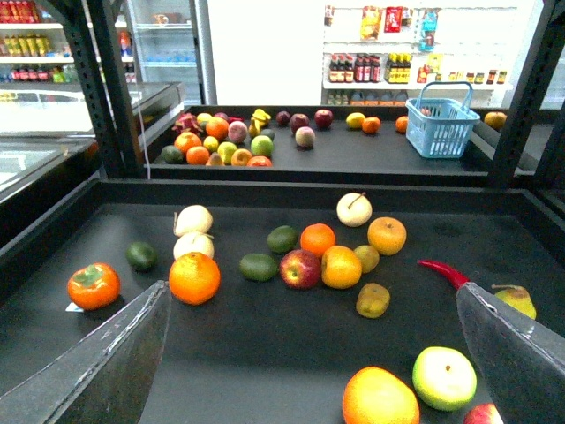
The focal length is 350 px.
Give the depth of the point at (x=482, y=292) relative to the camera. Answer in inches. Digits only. 3.6
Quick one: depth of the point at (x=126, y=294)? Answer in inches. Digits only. 27.9
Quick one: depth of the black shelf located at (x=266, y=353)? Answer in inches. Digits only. 23.0
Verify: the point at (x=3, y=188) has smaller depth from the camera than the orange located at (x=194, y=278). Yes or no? no
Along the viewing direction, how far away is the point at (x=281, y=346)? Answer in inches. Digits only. 23.5
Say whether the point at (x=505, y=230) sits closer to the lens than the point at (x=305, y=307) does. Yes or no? no
